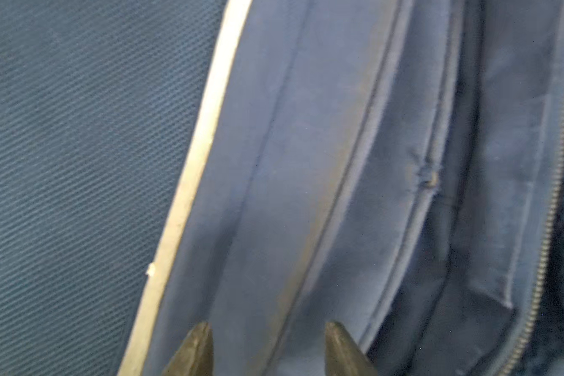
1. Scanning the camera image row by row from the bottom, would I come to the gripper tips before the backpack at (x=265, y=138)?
yes
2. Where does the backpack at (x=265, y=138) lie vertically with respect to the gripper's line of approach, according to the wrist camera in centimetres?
5.6 cm up
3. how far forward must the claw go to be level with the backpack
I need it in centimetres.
3.4 cm
